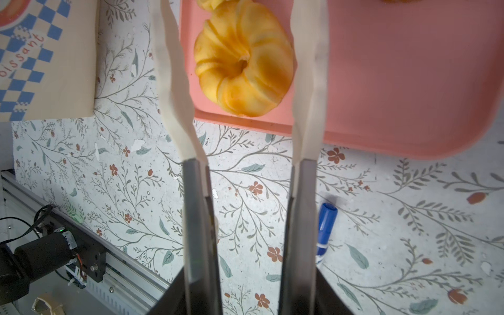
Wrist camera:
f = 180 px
To grab the blue pen, do I steer left or right?
Right.

Say whether the pink tray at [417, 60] is less than 0.1m from the pincer tips. Yes or no?
No.

Estimate depth: the blue pen.
About 0.160m.

